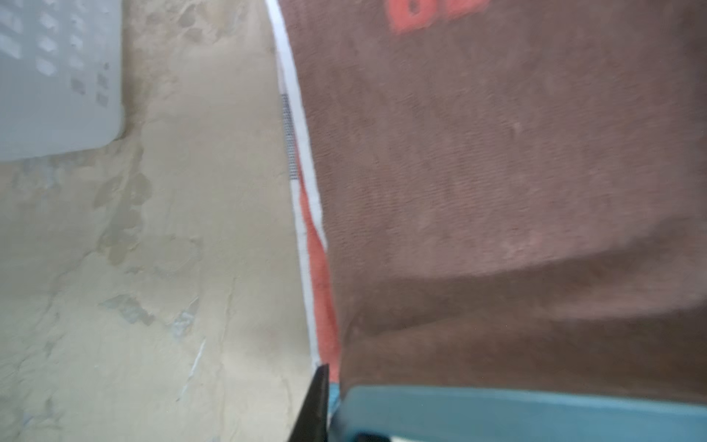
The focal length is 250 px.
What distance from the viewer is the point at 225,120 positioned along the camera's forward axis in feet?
0.49

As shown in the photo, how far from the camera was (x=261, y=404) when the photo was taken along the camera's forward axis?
138 millimetres

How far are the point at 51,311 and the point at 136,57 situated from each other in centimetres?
17.3

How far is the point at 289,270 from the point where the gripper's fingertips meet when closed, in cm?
5.6

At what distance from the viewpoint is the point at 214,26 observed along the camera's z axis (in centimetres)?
15.4

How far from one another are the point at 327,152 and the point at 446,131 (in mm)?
59

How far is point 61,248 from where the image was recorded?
17.1cm

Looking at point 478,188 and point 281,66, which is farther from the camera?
point 281,66

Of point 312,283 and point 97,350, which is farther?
point 97,350

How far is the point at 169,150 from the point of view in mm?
157

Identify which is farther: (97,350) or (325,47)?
(97,350)

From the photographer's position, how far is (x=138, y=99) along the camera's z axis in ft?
0.54

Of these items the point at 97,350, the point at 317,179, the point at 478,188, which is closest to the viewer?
the point at 478,188

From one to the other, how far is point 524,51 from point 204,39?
0.18 metres

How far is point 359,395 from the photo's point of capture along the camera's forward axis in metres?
0.07

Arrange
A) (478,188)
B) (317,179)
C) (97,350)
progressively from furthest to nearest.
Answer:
(97,350) > (317,179) > (478,188)

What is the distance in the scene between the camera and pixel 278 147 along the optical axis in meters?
0.14

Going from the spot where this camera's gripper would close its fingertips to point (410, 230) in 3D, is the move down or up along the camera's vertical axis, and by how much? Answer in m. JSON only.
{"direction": "up", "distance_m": 0.044}

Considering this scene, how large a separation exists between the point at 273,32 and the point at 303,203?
0.317ft

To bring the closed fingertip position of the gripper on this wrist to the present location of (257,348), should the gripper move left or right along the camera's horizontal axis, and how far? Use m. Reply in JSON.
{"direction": "left", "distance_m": 0.046}

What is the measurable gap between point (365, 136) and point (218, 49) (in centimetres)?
10.9

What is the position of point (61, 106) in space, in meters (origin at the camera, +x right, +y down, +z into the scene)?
(-0.134, -0.048, 0.119)

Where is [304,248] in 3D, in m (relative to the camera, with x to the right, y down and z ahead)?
(-0.019, 0.018, 0.137)

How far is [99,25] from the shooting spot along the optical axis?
140mm

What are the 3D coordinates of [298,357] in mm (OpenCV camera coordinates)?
(-23, 73, 135)

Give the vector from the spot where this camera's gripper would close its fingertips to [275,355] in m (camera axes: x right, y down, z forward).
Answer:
(-0.035, 0.023, 0.044)

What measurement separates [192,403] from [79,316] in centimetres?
9.8
